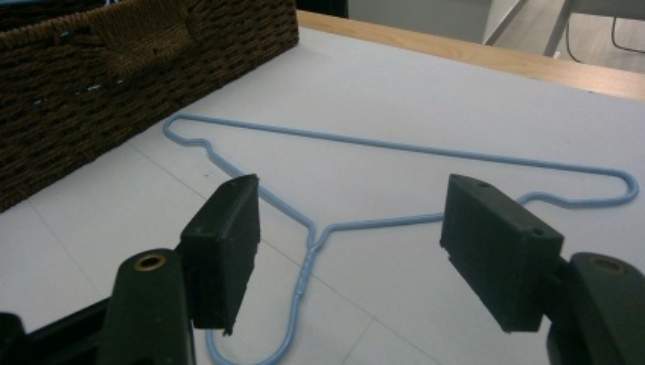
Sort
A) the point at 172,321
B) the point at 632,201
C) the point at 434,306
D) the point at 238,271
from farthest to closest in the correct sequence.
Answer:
the point at 632,201 > the point at 434,306 > the point at 238,271 > the point at 172,321

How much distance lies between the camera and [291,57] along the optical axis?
41.7 cm

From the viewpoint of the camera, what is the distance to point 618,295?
5.7 centimetres

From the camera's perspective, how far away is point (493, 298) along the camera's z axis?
79mm

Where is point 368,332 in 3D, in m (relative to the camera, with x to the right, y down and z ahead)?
(0.025, 0.081, 0.178)

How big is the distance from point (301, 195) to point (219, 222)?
178 mm

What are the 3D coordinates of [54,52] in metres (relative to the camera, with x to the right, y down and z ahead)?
(-0.202, -0.098, 0.248)

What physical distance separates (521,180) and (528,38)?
1.916 meters

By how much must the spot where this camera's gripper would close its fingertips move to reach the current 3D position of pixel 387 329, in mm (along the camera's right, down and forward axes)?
(26, 73, 66)

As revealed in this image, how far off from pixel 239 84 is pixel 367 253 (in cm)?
26.2

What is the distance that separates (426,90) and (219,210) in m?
0.304

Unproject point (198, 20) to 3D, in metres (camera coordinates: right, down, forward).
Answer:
(-0.121, -0.159, 0.323)

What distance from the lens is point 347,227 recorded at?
8.90 inches

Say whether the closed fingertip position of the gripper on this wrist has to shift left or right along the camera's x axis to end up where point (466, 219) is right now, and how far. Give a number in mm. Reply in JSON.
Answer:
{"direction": "right", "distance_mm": 30}

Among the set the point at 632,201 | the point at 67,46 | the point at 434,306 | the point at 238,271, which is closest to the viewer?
the point at 238,271

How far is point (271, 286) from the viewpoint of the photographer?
20.2 centimetres

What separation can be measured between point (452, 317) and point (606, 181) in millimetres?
160

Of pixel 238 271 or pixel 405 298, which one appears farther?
pixel 405 298

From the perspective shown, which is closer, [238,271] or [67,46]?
[238,271]

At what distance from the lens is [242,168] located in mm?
280

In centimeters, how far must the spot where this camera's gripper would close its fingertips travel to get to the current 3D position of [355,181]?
14.6

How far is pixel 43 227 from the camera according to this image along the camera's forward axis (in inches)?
10.03

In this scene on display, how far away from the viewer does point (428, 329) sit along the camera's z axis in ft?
0.576

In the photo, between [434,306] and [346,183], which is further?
[346,183]

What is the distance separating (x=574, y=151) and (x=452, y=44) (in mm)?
248

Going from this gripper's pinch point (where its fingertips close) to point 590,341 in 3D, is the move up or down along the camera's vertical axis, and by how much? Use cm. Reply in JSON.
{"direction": "down", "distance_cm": 2.0}

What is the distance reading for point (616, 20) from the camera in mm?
1729
